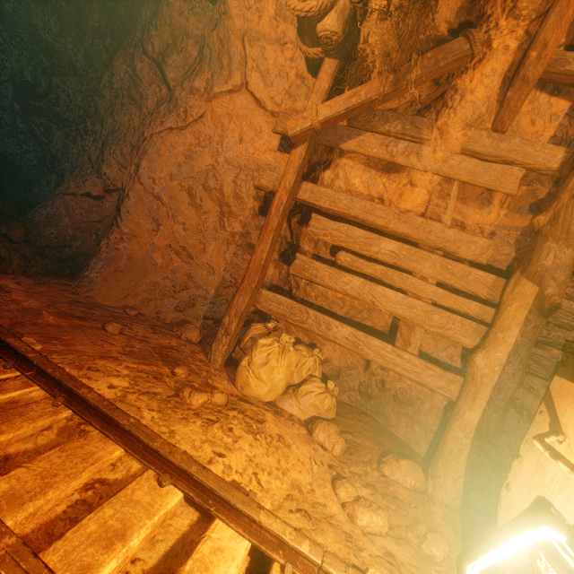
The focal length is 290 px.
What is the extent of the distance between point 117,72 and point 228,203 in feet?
10.2

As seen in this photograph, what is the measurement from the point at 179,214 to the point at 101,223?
148cm

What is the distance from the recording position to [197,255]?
4.14 m

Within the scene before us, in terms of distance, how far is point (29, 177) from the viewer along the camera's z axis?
5852 millimetres

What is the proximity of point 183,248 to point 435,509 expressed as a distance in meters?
4.02

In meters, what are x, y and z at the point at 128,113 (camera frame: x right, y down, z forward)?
(-2.52, -2.76, 4.56)

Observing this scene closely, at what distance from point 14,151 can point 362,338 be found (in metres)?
7.68

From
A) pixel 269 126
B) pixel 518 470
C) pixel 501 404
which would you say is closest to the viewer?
pixel 518 470

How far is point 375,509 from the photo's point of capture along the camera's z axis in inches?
79.8

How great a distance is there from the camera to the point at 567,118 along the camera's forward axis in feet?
9.15

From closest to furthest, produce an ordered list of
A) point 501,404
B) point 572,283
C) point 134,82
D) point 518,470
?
point 518,470, point 501,404, point 572,283, point 134,82

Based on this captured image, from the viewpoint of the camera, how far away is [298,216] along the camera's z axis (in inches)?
147

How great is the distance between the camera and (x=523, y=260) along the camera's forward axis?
255 cm

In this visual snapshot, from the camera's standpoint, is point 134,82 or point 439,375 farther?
point 134,82

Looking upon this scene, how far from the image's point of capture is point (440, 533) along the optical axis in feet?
7.17

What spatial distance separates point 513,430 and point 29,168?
29.5ft

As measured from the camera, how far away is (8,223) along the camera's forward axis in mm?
4086

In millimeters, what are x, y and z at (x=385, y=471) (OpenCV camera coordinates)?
(891, 1672, 2604)

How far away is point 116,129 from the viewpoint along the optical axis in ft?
15.1

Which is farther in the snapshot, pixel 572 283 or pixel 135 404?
pixel 572 283

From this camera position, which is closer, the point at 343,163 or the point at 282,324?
the point at 343,163

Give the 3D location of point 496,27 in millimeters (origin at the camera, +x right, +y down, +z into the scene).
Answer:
(1791, -2221, 2455)

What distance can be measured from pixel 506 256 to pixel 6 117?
947 cm
